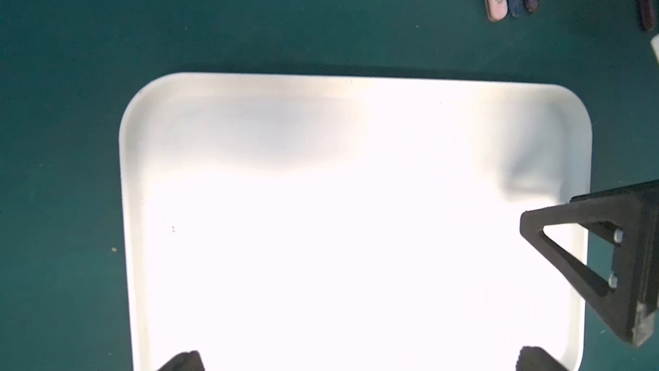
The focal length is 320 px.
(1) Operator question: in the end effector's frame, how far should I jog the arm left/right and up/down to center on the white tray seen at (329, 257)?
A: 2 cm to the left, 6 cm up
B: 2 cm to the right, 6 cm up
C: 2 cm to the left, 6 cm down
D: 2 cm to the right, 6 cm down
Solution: C
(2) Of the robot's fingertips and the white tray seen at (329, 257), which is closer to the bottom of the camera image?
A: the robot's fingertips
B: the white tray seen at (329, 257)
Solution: A
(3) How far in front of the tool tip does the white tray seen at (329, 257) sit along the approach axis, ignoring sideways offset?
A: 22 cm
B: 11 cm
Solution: B
